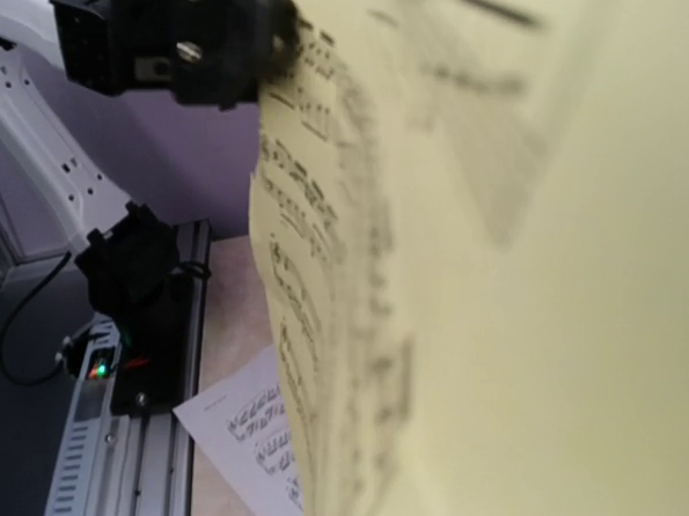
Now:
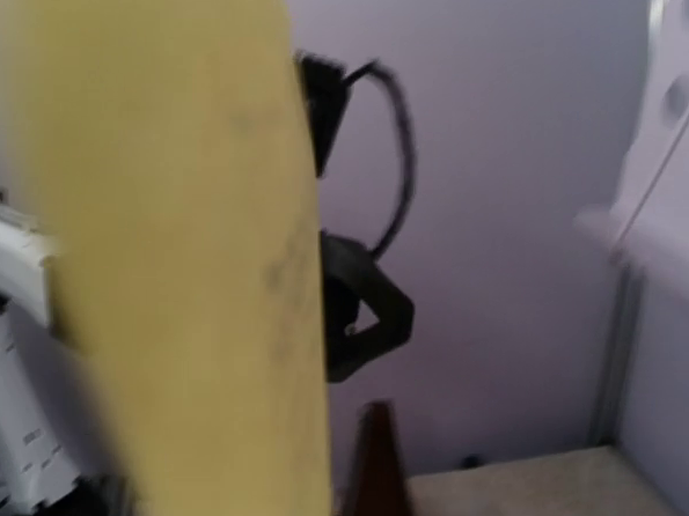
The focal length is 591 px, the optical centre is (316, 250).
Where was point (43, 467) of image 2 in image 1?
[89, 195]
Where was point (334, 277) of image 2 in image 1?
moved
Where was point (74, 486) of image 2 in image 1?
[127, 211]
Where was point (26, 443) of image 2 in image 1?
[65, 172]
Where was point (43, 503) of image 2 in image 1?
[96, 233]
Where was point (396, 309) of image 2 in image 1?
moved
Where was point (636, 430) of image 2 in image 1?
out of view
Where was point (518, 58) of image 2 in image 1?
out of view
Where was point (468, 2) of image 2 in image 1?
out of view
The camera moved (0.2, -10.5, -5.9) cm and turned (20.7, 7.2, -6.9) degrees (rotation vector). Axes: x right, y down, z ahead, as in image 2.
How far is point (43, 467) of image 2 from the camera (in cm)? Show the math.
In image 1: (89, 195)
Lens distortion: too large to triangulate
Estimated depth: about 51.0 cm
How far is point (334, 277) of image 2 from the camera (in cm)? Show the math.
In image 1: it moved, so can't triangulate
Estimated depth: about 25.8 cm
